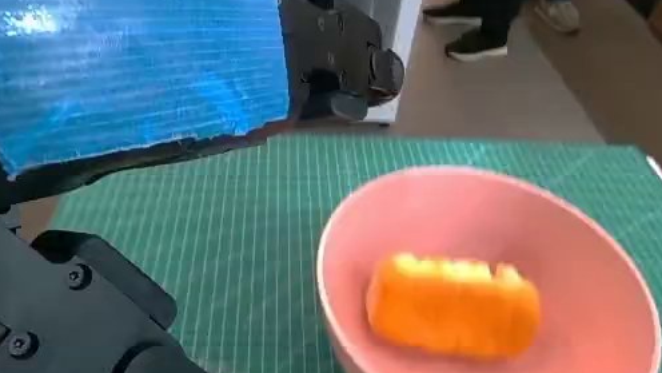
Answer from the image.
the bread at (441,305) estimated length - 10.5 centimetres
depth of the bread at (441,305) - 31.9 centimetres
